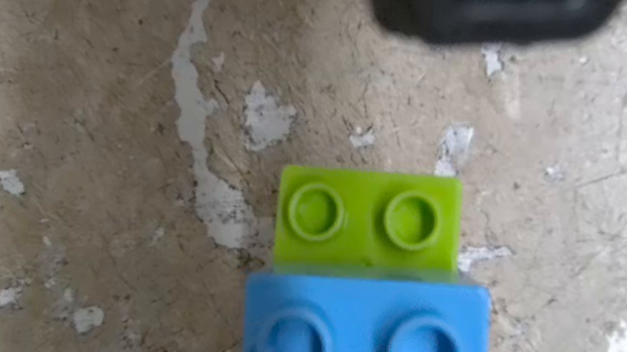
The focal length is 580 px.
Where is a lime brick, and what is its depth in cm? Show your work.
Position in the image: (357, 219)
Edges: (277, 217), (459, 229)
Size in the image = √((459 − 277)² + (229 − 217)²) = 182 px
True size ≈ 3.0 cm
Depth = focal length × true size ÷ size in the image = 580 × 3.0 ÷ 182 = 9.6 cm
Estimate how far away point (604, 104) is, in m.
0.13
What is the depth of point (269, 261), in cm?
14.1
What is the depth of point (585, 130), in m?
0.13
